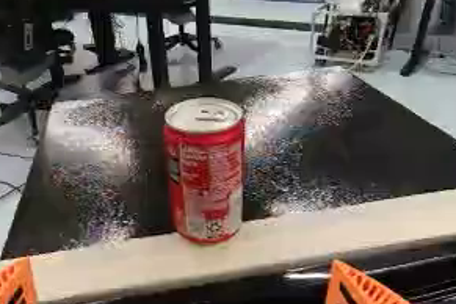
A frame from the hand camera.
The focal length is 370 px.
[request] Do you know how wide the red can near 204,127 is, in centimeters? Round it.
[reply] I'd estimate 5cm.
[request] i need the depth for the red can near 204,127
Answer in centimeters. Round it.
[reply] 24cm.
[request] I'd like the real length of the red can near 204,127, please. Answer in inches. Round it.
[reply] 4in or so.
